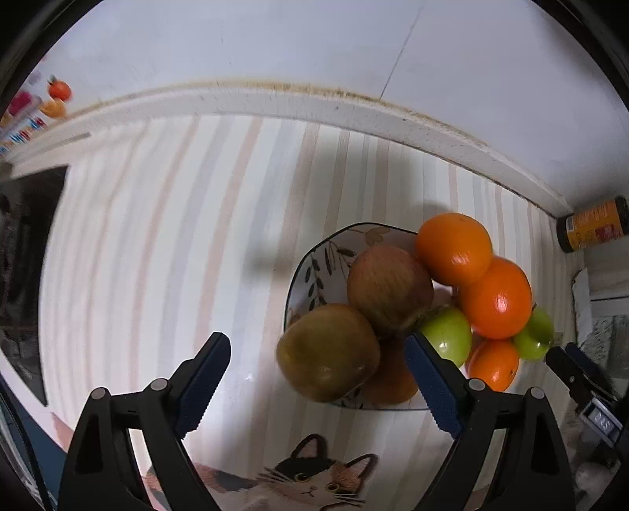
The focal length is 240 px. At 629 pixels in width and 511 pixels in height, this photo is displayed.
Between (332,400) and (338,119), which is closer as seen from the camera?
(332,400)

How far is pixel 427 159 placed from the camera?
9.43 inches

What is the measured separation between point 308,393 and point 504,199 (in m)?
0.337

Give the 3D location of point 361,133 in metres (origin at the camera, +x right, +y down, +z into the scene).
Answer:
(0.051, -0.151, 0.236)

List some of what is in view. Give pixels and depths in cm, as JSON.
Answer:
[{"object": "piled fruit bowl", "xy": [314, 256], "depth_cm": 18.5}]

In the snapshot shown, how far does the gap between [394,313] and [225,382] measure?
15.7 centimetres

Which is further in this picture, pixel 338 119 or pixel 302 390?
pixel 338 119

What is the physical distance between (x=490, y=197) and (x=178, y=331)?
0.389m

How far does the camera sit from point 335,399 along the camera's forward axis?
12.9cm

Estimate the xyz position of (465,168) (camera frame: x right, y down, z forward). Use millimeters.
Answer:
(193, -128, 248)

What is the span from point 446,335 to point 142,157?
0.357m

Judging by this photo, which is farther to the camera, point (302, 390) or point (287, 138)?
point (287, 138)

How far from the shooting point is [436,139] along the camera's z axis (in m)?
0.216

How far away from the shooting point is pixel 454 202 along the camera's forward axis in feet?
0.773

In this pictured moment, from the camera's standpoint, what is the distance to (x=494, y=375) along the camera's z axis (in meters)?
0.155

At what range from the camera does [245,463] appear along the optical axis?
17.5cm

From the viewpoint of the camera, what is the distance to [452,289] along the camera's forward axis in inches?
8.34

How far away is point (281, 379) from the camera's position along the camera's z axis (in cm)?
19.3
